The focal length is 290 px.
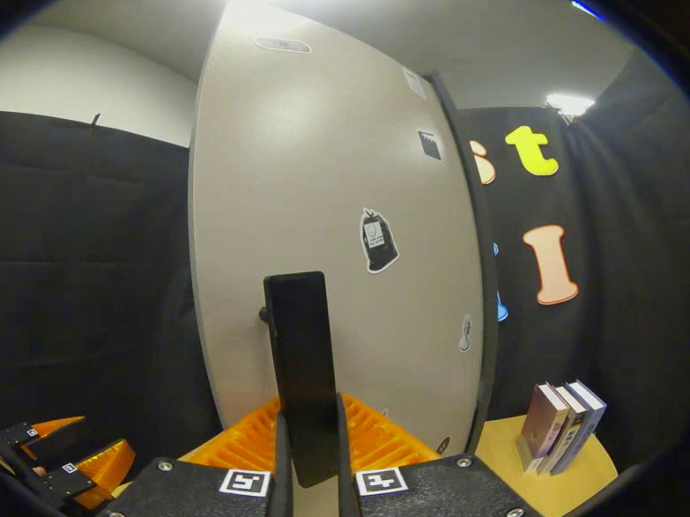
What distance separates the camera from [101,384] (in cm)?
32.6

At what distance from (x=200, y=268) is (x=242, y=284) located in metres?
0.020

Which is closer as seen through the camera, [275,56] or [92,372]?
[275,56]

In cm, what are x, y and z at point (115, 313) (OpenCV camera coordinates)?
(-42.3, 11.4, 38.5)

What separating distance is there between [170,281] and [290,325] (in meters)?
0.500

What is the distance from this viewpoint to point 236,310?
11.2cm

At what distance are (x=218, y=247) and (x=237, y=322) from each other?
0.123 feet

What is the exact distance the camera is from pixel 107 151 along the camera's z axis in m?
0.388

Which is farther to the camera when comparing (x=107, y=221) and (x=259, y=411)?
(x=107, y=221)

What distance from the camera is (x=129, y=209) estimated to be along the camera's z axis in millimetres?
431

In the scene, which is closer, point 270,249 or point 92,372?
point 270,249

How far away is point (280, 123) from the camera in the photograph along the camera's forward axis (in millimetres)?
139

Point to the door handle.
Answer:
[263,314]

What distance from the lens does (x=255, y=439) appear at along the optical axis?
0.078 m

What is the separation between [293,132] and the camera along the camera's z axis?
144 millimetres

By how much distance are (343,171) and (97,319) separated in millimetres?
519

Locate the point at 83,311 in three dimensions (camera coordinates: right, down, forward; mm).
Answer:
(-468, 105, 335)

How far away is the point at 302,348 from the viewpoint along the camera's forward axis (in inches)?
4.09
